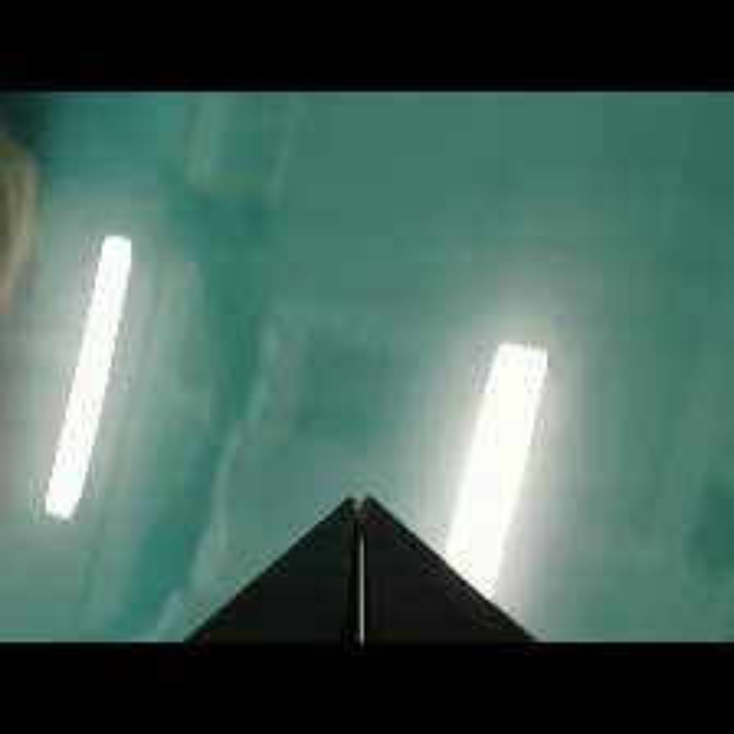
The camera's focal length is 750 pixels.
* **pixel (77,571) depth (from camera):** 55.4 cm
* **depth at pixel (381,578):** 13.4 cm
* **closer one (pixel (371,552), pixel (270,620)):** pixel (270,620)
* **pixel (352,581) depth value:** 13.3 cm
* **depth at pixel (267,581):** 12.3 cm
